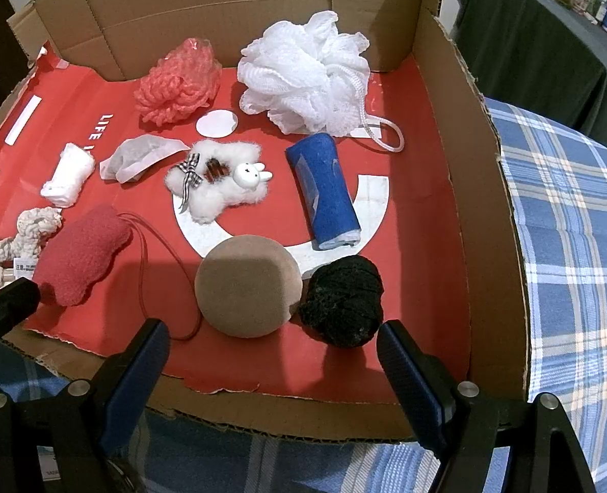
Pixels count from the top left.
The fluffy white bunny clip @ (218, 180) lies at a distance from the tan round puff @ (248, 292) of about 7.0 cm.
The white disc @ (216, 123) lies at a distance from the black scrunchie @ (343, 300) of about 16.5 cm.
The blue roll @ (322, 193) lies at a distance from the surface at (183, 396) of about 12.3 cm.
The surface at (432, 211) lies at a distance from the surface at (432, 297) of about 4.8 cm.
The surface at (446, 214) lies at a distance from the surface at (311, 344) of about 9.6 cm.
